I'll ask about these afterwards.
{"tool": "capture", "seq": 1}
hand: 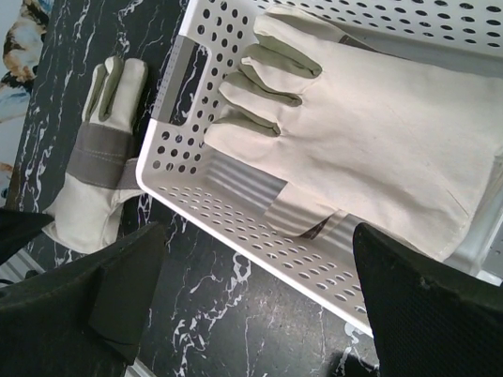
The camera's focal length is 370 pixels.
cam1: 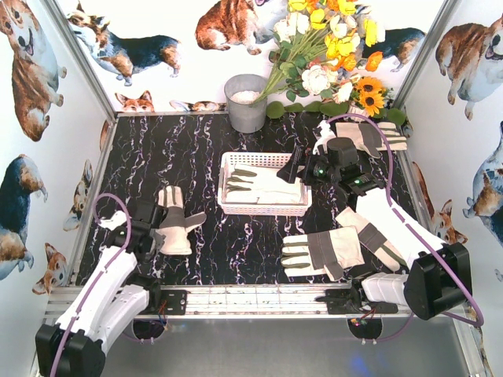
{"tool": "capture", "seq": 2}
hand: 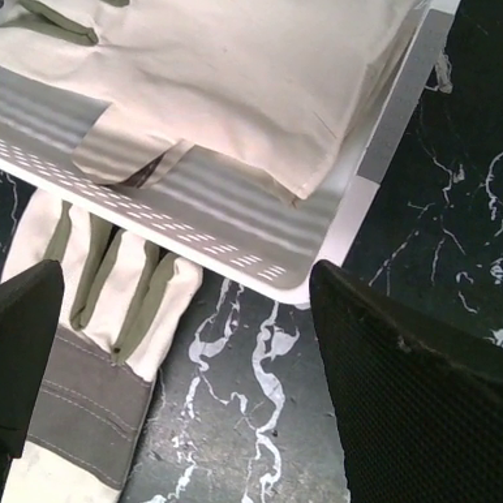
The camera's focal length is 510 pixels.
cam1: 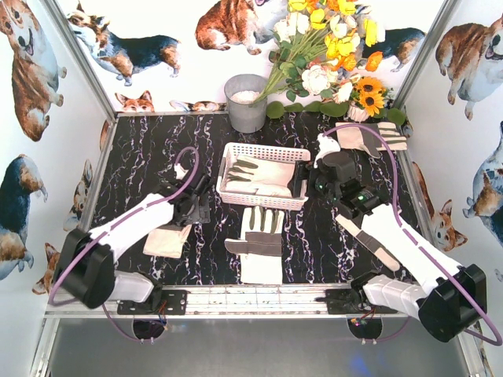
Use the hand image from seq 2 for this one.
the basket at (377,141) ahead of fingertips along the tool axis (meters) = 0.08
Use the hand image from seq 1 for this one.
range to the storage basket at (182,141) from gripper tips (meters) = 0.24
